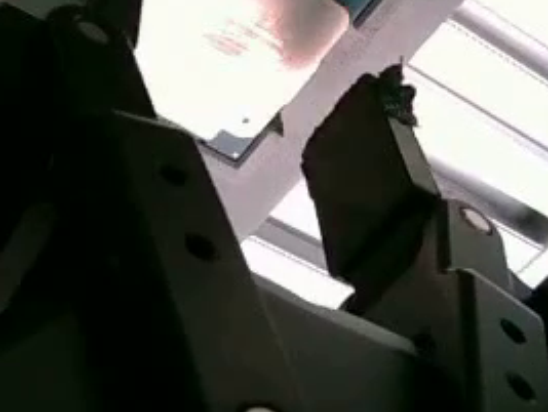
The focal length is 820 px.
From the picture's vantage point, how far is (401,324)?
0.355ft

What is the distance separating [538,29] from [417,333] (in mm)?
118

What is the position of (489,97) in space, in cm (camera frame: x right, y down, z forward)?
(5.3, -2.7, 20.8)

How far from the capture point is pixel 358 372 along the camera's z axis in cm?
8.6

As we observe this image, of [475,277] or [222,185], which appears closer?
[475,277]

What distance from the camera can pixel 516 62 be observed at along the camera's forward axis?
201mm

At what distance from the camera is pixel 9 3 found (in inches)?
4.37

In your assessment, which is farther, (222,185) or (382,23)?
(222,185)

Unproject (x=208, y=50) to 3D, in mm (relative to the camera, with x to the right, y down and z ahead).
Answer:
(-14, -33, 167)

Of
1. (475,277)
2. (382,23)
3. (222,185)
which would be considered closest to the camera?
(475,277)

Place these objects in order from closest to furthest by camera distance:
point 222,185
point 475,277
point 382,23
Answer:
point 475,277, point 382,23, point 222,185

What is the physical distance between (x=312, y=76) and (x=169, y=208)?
11.4cm

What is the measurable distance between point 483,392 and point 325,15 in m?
0.10

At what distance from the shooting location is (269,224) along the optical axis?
0.23 metres

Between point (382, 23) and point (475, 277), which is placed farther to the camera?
point (382, 23)

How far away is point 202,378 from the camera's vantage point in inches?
2.60

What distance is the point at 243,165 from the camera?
0.19m

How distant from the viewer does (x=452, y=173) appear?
22.3 cm

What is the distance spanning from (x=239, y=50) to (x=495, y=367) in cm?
9.7

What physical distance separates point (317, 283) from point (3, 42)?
0.509ft

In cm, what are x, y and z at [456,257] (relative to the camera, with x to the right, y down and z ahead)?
(2.4, 0.6, 11.3)

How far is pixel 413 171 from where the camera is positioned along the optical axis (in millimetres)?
133
